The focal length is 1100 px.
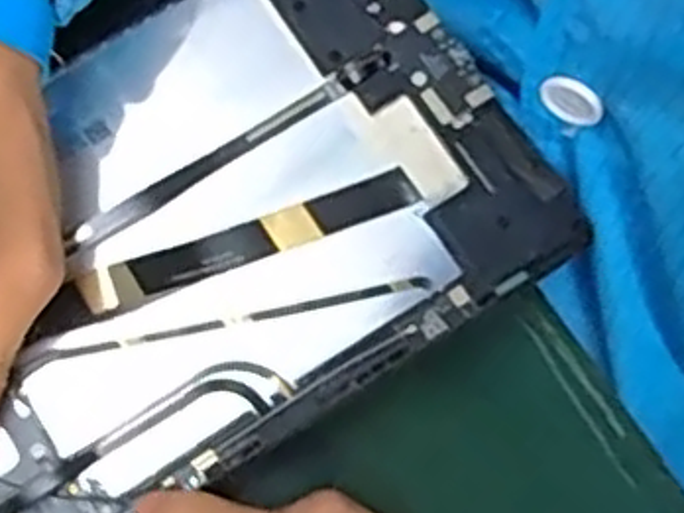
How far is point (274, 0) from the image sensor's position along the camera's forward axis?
14.85 inches

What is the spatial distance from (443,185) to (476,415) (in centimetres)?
7.9

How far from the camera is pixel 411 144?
1.213 ft

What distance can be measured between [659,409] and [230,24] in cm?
23.2

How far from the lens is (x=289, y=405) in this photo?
34.1 centimetres

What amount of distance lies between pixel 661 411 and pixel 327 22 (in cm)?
18.5

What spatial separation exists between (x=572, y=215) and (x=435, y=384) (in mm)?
72

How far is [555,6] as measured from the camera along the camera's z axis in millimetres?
308

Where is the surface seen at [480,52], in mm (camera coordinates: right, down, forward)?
(46, -69, 383)

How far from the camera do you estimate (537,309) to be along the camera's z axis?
384mm

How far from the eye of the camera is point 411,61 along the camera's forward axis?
0.374 metres

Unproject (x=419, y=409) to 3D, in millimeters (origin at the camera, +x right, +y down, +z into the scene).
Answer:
(26, 52, 376)

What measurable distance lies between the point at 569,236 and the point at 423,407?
74mm

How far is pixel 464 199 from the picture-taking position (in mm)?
365

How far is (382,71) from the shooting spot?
373 millimetres

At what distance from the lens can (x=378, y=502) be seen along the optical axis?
369 mm

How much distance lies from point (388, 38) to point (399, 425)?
0.130m

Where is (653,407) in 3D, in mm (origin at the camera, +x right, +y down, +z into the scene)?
(112, 55, 412)
